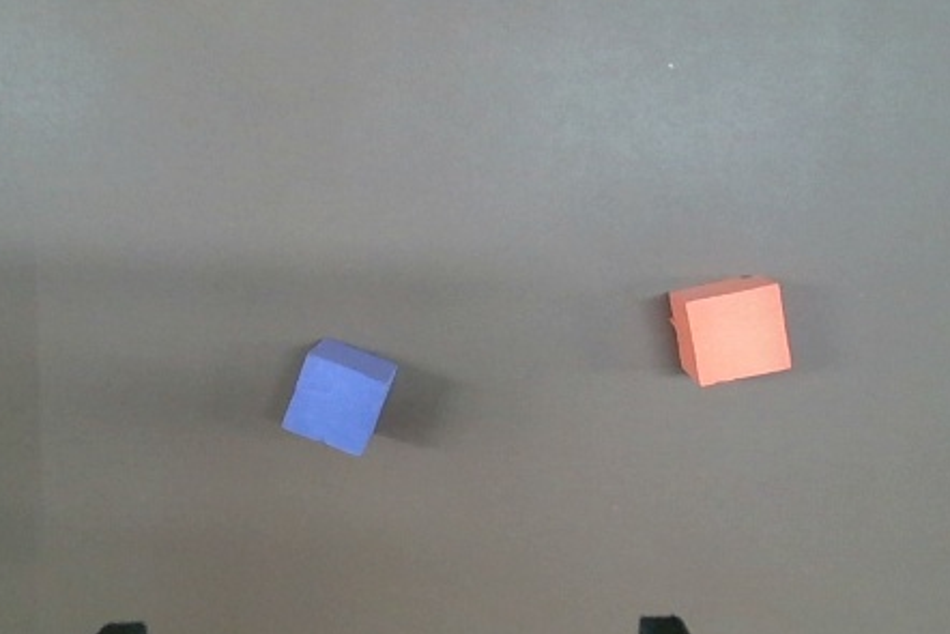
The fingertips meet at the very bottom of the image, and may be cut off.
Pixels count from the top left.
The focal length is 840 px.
Q1. In this image, how far are the gripper's fingertips from the cube at pixel (x=344, y=379)? Measure in centimeters.
A1. About 42 cm

Q2. In this picture, the orange block at pixel (x=731, y=323) is left of the gripper or right?
A2. Right

Q3. In the wrist camera, up or down from the end effector centerline, how far is the orange block at pixel (x=731, y=323)? Measure in centimeters.
A3. Up 2 cm

Q4. If we only count the gripper's forward direction, how far is the orange block at pixel (x=731, y=323) from the fingertips? Measure in centimeters.
A4. About 39 cm

